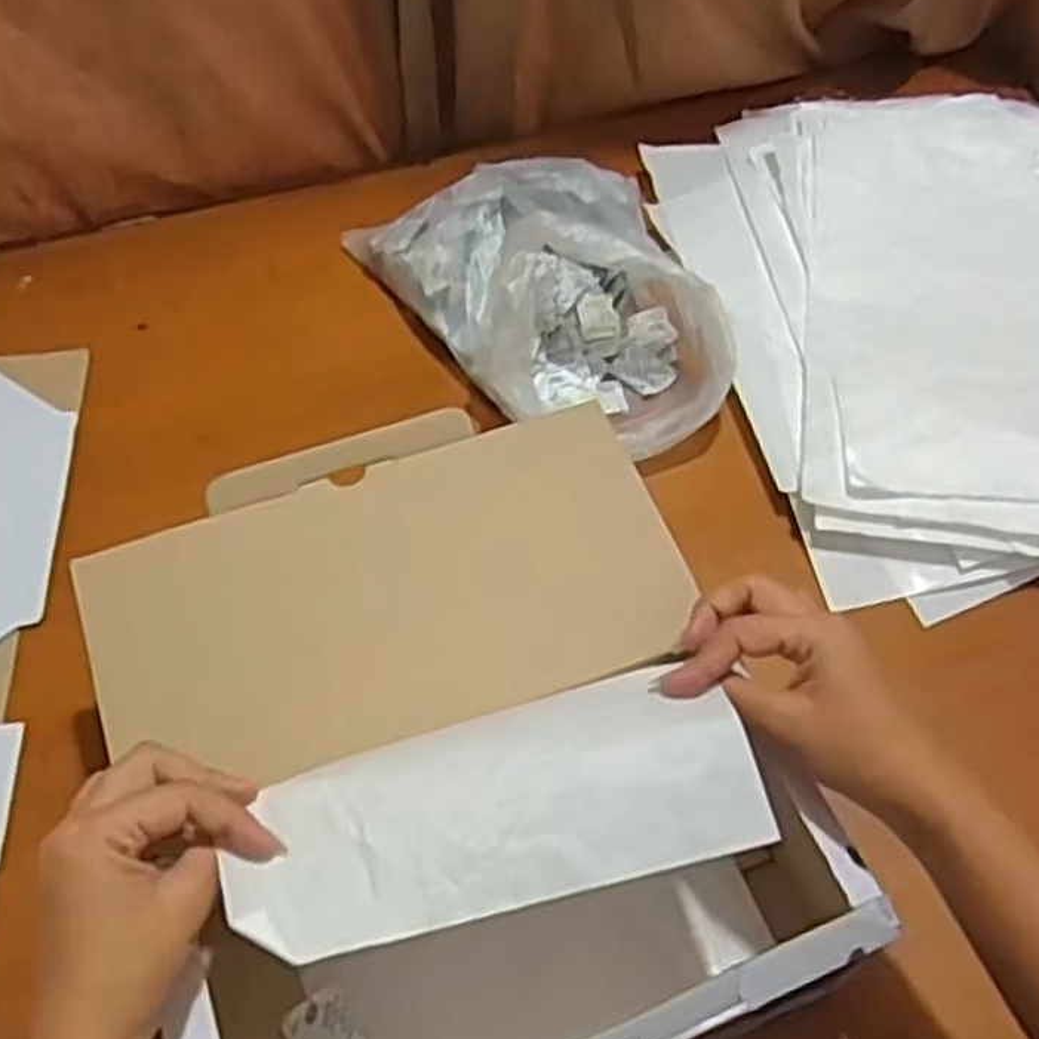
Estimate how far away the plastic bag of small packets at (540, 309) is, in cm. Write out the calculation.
Endpoints: (456, 180), (696, 432)
Real span ≈ 24.0 cm
Span in pixels = √((696 - 456)² + (432 - 180)²) = 348 px
Focal length ≈ 1070 px
Depth = focal length × real span / span in pixels = 1070 × 24.0 / 348 = 73.8 cm
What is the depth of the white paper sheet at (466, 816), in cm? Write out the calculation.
Endpoints: (221, 887), (754, 749)
Real span ≈ 21.8 cm
Span in pixels = √((754 - 221)² + (887 - 749)²) = 551 px
Depth = focal length × real span / span in pixels = 1070 × 21.8 / 551 = 42.3 cm
